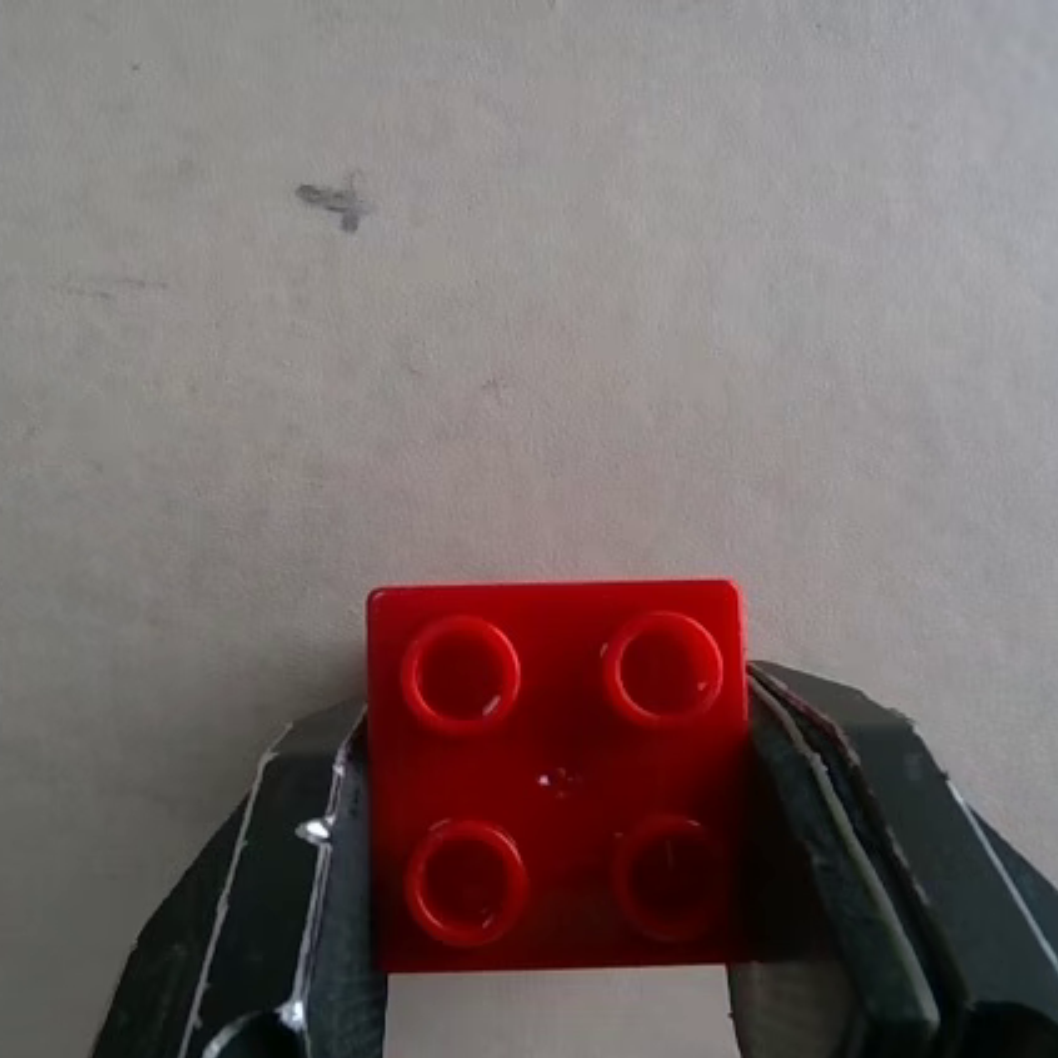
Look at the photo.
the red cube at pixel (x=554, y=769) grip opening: 1.2 inches
